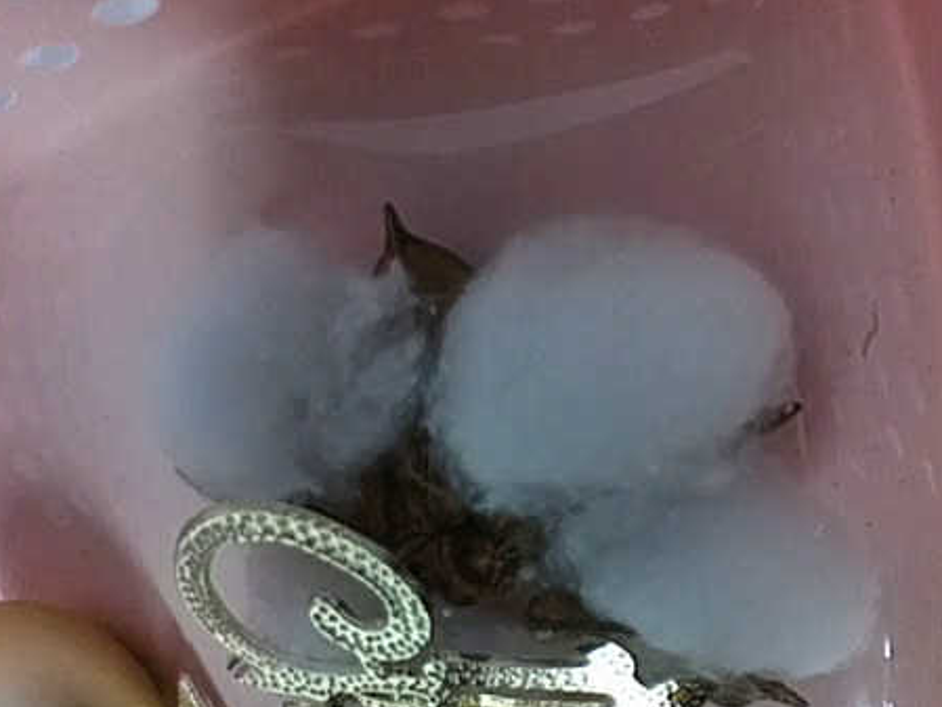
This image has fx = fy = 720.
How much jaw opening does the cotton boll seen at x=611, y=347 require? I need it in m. It measures about 0.042 m.
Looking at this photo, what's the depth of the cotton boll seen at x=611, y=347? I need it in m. About 0.077 m.
